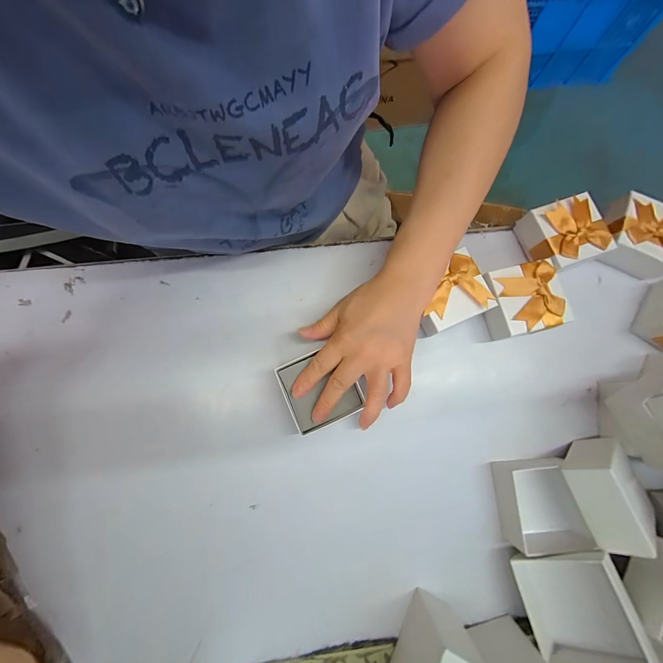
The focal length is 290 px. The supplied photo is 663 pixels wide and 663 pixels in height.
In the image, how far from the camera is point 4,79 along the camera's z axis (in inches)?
4.87

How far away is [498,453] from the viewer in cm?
29.2

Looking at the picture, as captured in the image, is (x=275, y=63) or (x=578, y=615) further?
(x=578, y=615)

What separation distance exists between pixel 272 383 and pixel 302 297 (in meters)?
0.10

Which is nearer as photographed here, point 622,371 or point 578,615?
point 578,615

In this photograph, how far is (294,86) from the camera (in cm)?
16.6

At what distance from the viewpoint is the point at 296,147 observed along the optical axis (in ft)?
0.63

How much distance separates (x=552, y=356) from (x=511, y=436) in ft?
0.36

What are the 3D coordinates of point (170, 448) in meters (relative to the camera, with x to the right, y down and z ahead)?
(-0.173, 0.127, 0.311)

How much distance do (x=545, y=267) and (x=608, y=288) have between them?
4.52 inches

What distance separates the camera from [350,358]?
10.19 inches

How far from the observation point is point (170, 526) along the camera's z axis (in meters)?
0.29

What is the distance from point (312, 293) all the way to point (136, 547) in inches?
11.96

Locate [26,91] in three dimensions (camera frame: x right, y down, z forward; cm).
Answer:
(-13.6, -10.7, 12.9)

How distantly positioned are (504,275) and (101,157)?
0.34 metres

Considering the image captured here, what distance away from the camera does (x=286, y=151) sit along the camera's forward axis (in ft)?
0.63

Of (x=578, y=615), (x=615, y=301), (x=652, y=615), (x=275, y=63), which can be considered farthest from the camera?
(x=615, y=301)

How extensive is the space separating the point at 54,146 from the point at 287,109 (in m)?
0.12

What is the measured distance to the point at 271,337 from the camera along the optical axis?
319 millimetres

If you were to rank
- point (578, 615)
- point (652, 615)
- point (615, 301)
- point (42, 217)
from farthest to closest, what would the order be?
point (615, 301)
point (578, 615)
point (652, 615)
point (42, 217)

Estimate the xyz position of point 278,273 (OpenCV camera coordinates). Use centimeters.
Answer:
(-6.0, -6.6, 32.8)

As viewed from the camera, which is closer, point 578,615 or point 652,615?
point 652,615

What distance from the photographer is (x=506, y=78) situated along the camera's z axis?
8.63 inches
